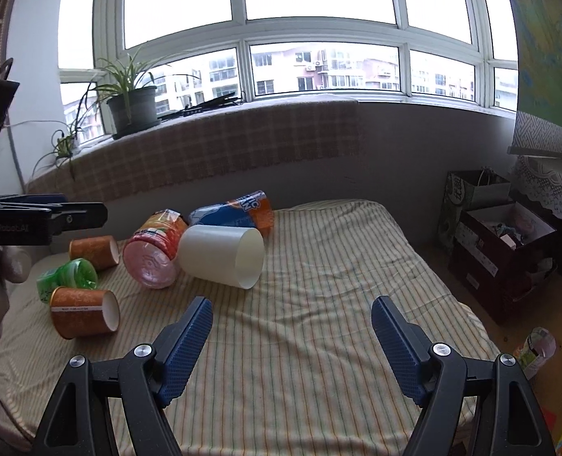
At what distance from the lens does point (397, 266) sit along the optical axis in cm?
30.2

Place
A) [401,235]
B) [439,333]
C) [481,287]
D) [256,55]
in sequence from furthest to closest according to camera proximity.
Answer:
[256,55] > [481,287] > [401,235] > [439,333]

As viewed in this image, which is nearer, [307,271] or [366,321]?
[366,321]

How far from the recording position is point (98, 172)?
18.72 inches

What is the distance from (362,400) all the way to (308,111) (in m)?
0.502

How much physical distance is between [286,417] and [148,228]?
0.909 ft

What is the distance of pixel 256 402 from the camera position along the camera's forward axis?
0.583ft

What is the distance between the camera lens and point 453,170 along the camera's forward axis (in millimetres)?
598

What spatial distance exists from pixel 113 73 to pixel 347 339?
31.15 inches

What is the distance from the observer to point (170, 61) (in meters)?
0.966

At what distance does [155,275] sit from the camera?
0.307 m

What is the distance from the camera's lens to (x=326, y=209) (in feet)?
1.445

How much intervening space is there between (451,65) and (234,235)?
176.9cm

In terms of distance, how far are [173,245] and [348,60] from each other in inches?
51.38

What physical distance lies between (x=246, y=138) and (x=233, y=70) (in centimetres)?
84.6

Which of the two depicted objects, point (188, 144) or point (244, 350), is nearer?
point (244, 350)

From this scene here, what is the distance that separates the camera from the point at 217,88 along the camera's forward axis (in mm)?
1108

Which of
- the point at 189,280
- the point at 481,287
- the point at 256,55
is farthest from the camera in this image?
the point at 256,55

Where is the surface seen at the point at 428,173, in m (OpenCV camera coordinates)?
(0.400, -0.152, 0.594)

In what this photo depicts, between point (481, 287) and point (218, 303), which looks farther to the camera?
point (481, 287)

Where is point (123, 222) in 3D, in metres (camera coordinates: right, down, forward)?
(-0.392, -0.016, 0.538)

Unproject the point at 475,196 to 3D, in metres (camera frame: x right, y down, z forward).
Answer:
(0.508, -0.085, 0.512)

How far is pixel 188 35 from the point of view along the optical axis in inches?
35.63
